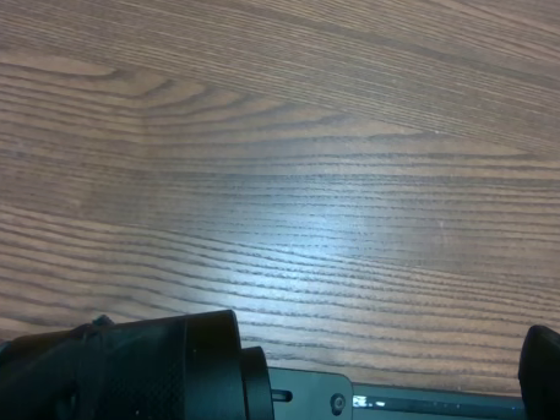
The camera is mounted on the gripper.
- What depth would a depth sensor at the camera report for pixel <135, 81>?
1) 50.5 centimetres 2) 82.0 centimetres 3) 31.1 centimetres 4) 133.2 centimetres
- 3) 31.1 centimetres
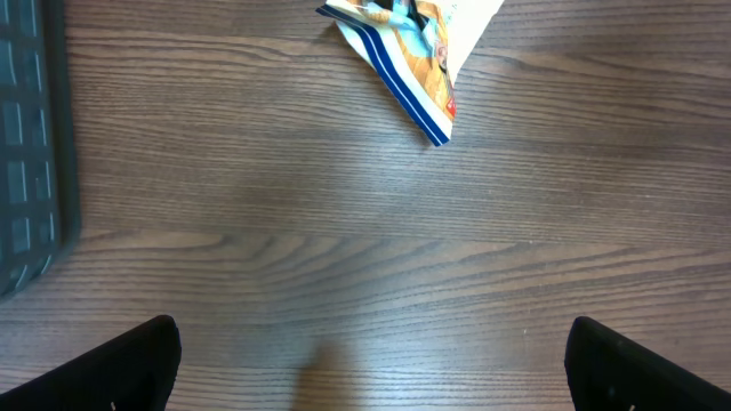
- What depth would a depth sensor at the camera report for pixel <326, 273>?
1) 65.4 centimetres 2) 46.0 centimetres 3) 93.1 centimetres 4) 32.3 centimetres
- 4) 32.3 centimetres
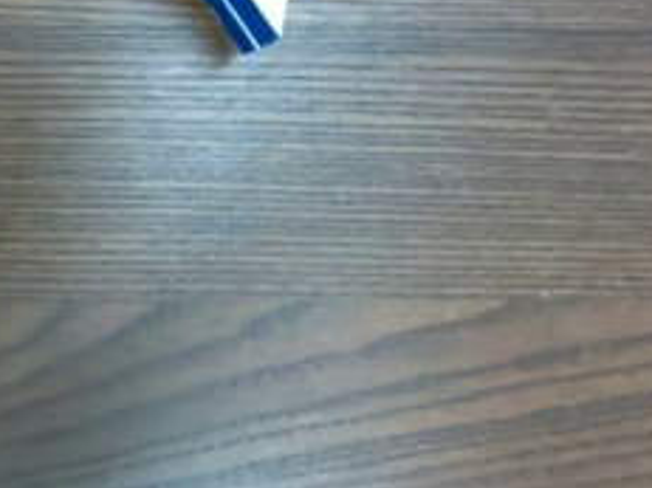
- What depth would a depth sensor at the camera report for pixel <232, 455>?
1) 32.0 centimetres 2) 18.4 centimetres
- 1) 32.0 centimetres
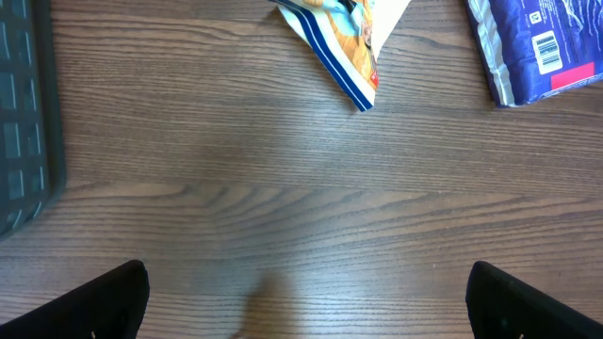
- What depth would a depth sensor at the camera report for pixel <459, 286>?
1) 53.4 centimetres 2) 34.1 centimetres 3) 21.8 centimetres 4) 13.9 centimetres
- 2) 34.1 centimetres
